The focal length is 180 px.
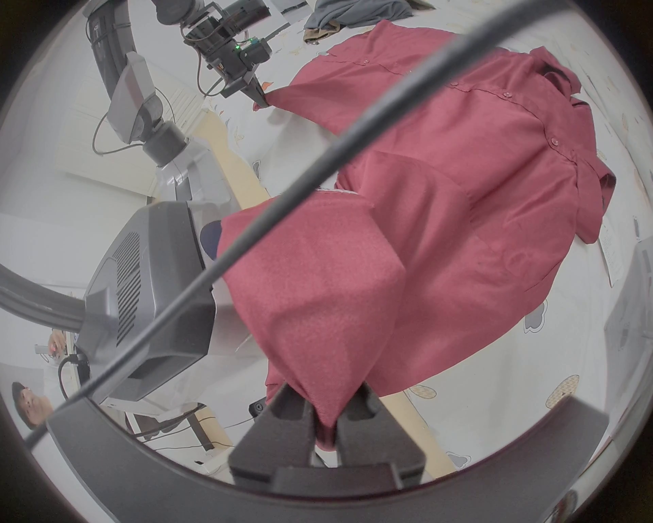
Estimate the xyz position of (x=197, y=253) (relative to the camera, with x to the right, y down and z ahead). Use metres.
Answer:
(-0.108, -0.007, 0.129)

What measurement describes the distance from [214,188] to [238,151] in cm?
22.9

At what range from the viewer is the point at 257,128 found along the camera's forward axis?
0.347 metres

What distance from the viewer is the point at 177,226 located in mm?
132

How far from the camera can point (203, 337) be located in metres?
0.100

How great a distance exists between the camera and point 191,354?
92 mm

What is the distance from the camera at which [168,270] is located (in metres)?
0.106

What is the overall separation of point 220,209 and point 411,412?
343 mm

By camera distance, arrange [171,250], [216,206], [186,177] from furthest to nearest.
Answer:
[186,177]
[216,206]
[171,250]

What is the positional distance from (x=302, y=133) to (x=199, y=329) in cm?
33.6

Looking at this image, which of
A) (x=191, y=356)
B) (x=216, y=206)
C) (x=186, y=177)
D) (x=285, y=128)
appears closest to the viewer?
(x=191, y=356)

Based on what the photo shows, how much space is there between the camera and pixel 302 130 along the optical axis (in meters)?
0.280

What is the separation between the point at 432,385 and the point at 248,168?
496mm

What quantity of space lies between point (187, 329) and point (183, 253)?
6.4cm

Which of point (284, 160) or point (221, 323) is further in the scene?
point (284, 160)

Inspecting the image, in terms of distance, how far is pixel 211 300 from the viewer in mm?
111

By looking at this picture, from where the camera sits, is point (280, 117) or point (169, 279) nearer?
point (169, 279)

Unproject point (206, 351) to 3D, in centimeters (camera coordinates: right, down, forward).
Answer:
(-8.3, 6.1, 10.0)

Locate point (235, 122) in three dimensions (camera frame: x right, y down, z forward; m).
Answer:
(-0.272, -0.423, 0.409)

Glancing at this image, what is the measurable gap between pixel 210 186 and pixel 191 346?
0.241 metres

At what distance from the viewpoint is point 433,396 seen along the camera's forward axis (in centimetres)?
15.8

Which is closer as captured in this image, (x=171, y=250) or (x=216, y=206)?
(x=171, y=250)

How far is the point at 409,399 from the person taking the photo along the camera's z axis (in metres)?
0.169
